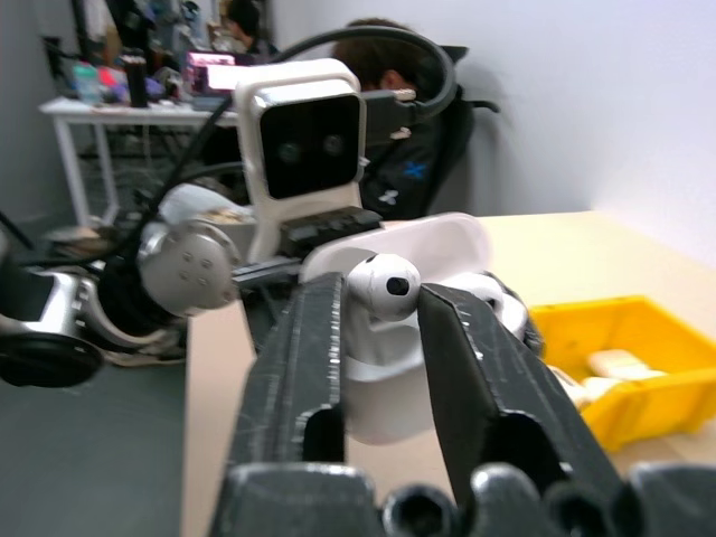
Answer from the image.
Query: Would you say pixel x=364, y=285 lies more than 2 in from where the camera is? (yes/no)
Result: Yes.
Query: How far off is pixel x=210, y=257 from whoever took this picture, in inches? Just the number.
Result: 9.7
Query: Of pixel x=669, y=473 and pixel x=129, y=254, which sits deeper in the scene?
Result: pixel x=129, y=254
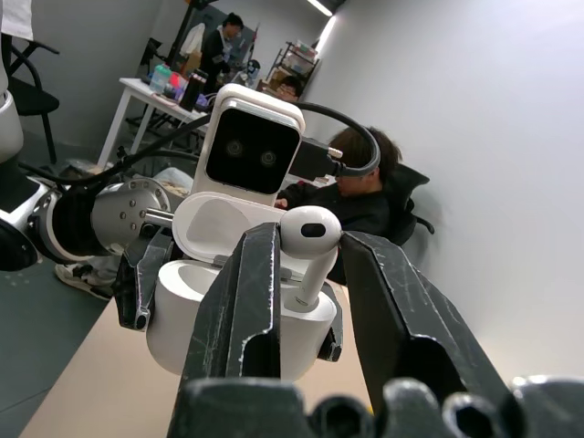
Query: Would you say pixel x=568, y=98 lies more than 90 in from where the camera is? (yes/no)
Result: No.
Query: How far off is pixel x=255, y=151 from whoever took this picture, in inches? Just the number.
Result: 6.9
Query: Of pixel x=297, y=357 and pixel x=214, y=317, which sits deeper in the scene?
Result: pixel x=297, y=357
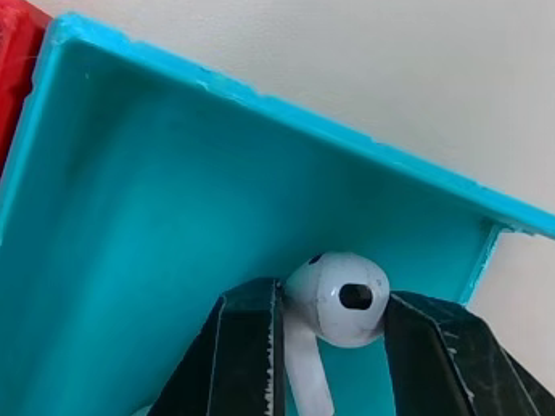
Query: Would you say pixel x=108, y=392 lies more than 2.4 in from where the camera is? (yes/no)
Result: Yes.
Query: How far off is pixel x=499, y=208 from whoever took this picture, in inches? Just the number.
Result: 2.9
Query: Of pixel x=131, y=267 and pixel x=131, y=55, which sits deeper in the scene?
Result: pixel x=131, y=267
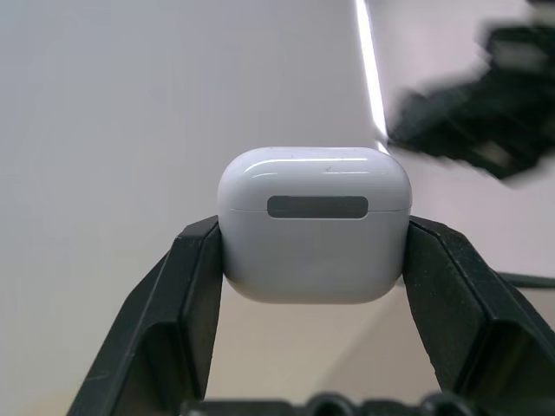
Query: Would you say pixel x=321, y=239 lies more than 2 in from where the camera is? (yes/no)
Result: Yes.
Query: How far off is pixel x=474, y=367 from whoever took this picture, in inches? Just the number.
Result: 2.5
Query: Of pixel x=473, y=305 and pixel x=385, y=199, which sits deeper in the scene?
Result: pixel x=385, y=199
